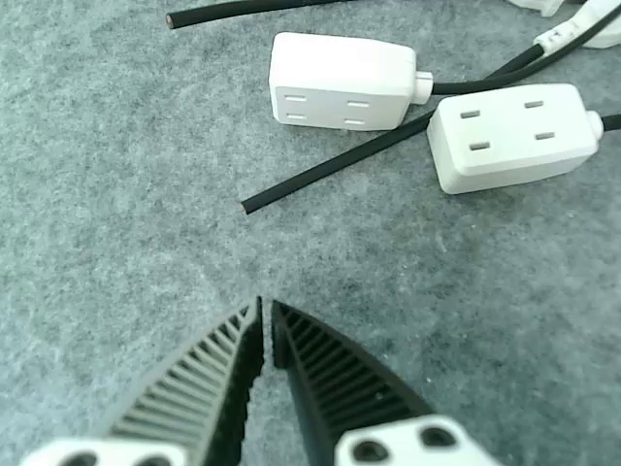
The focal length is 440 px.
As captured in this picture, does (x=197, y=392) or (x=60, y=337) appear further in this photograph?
(x=60, y=337)

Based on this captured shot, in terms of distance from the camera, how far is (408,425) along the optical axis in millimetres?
76

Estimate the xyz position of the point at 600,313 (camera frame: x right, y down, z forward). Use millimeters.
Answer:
(96, 26, 145)

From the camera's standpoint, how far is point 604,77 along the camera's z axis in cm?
17.0

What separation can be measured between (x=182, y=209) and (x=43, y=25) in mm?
115

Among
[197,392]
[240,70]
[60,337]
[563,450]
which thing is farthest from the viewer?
[240,70]

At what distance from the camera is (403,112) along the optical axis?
15.4 cm

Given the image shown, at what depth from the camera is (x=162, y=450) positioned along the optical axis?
71 mm

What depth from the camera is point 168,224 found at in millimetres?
165

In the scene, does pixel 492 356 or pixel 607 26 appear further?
pixel 607 26

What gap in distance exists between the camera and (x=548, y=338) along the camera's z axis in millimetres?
144

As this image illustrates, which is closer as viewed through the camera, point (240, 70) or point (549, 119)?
point (549, 119)

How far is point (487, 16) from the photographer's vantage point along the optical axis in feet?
0.595

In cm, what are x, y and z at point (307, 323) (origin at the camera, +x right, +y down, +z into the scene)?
(-0.1, 2.4, 11.6)

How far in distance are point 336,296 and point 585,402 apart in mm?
85

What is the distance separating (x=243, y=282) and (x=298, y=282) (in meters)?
0.020

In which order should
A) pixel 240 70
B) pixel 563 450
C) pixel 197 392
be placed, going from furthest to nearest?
pixel 240 70 → pixel 563 450 → pixel 197 392

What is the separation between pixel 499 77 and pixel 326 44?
70mm

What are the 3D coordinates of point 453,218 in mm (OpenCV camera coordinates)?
(52, -5, 158)

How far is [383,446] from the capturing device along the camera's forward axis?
2.85 inches

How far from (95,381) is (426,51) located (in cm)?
17.5

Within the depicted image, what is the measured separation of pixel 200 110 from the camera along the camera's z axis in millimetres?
178

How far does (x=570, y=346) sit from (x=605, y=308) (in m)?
0.018
